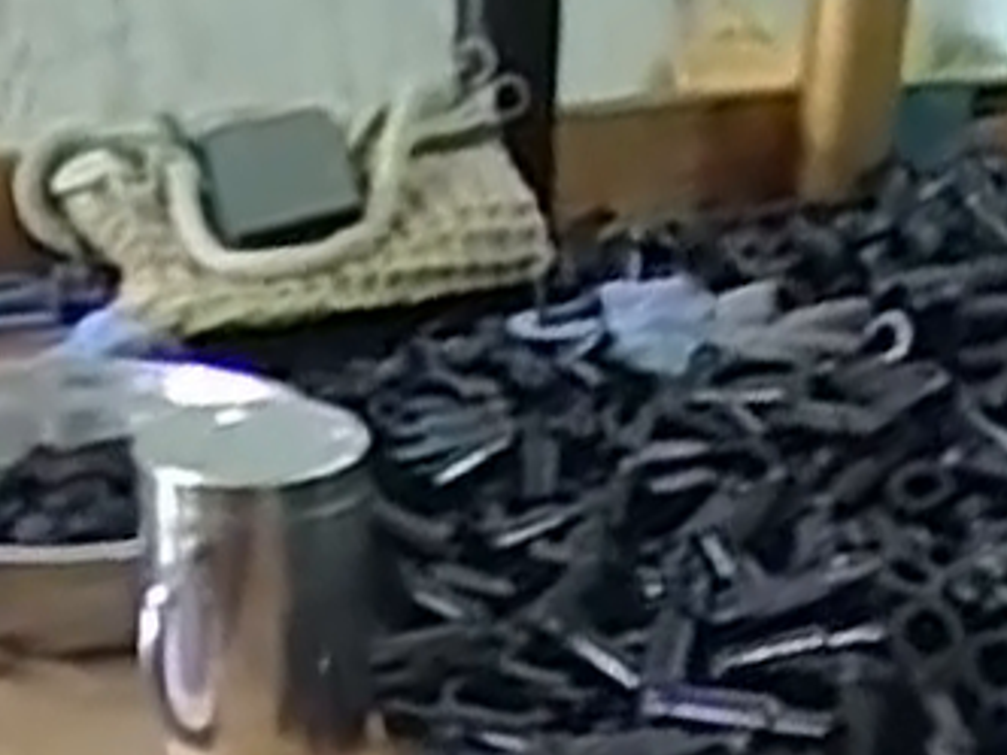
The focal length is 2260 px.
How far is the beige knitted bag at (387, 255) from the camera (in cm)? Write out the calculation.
Edge pixels: (29, 236), (520, 171)
Physical span ≈ 26.9 cm
Apparent span = √((520 - 29)² + (236 - 171)²) = 495 px
Depth = focal length × physical span / apparent span = 2260 × 26.9 / 495 = 122.8 cm
